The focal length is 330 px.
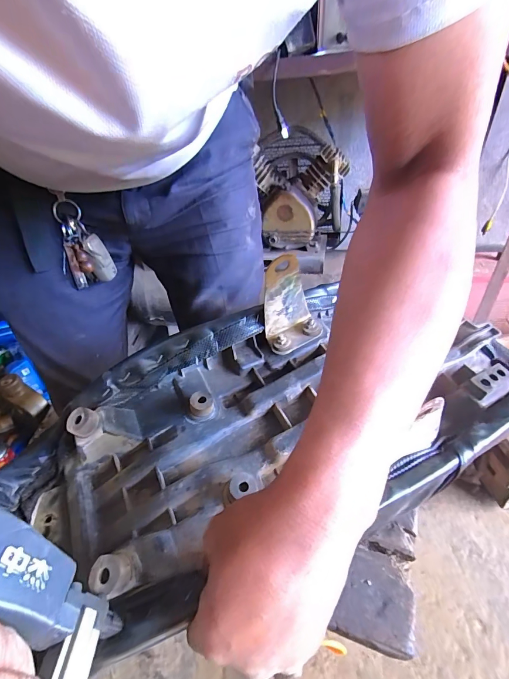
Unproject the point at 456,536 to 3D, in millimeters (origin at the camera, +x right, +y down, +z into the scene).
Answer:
(479, 467, 785)

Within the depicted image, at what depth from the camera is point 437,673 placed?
0.603 meters

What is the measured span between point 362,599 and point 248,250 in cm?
43.9

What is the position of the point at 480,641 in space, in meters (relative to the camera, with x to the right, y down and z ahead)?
(0.433, 0.578, 0.634)

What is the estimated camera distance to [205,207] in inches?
18.46

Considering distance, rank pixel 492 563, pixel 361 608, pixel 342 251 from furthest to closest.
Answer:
pixel 342 251
pixel 492 563
pixel 361 608

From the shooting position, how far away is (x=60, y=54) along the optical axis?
13.4cm

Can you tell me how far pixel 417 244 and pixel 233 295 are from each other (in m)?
0.330

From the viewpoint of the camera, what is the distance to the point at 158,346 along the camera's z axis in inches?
14.14

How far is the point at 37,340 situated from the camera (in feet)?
1.558

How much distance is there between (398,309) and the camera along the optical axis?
20.2 centimetres

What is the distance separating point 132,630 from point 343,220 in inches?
45.96

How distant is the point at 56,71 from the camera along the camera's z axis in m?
0.139

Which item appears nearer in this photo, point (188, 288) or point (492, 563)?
point (188, 288)

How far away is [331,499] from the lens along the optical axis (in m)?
0.181

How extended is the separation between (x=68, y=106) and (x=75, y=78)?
0.014 metres

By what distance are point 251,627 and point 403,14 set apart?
31.7 centimetres

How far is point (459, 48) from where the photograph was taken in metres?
0.170

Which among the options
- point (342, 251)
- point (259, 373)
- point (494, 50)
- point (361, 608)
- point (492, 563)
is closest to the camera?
point (494, 50)

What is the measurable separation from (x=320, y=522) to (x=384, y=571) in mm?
192

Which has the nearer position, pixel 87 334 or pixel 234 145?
pixel 234 145

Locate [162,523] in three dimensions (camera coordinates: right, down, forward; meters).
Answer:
(-0.082, 0.165, 0.297)

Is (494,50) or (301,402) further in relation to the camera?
(301,402)
